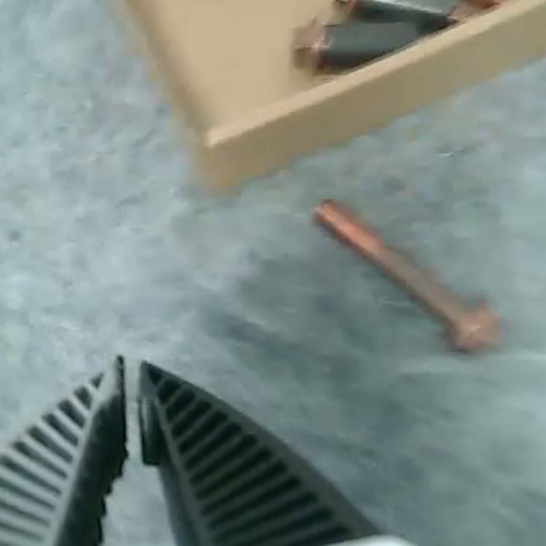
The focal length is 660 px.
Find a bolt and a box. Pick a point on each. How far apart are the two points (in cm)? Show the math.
Bolt: at (403, 274), depth ≈ 22.6 cm
Box: at (386, 84), depth ≈ 22.4 cm
Offset across the image ≈ 6.4 cm
Depth offset = 22.6 − 22.4 = 0.2 cm
Total distance = √(offset across the image² + depth offset²) = √(6.4² + 0.2²) = 6.4 cm
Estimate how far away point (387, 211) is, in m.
0.237
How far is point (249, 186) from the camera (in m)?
0.250
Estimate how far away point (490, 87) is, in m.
0.245
